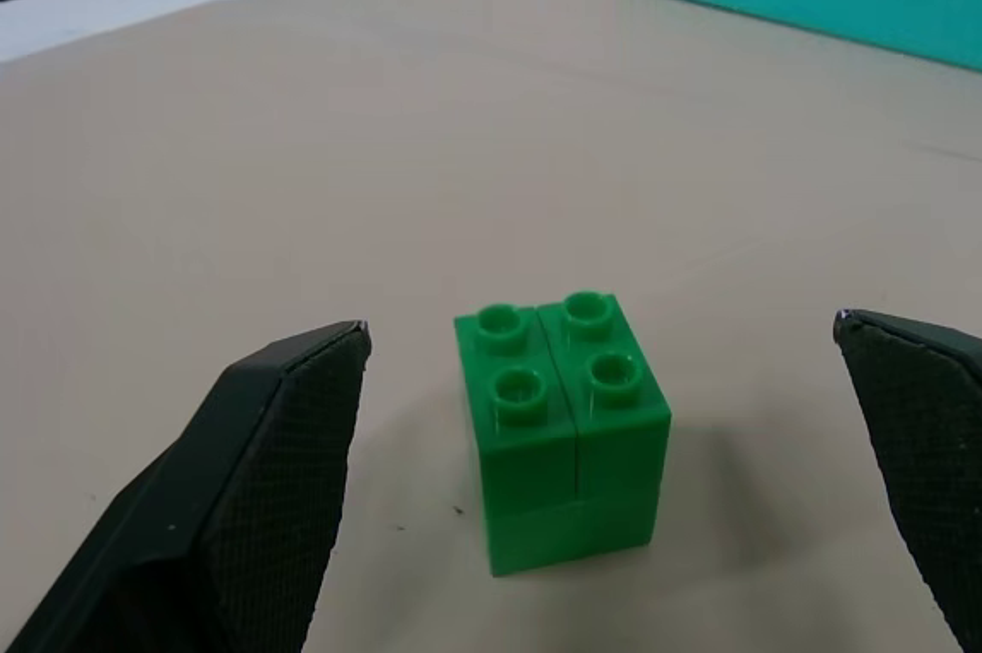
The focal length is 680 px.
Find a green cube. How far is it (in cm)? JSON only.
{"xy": [618, 402], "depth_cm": 10.7}
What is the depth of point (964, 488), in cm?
7.2
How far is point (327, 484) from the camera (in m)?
0.082
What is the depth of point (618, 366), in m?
0.114
